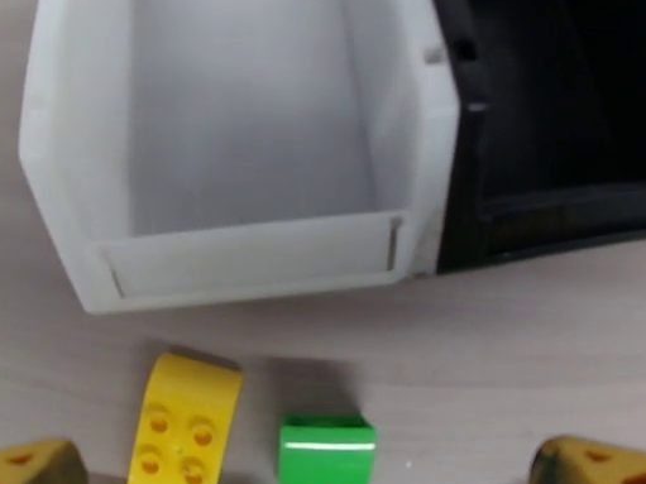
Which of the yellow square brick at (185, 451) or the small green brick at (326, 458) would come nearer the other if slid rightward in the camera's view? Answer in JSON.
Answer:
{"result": "the yellow square brick"}
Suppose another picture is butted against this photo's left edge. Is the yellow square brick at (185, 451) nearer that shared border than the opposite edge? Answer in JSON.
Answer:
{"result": "yes"}
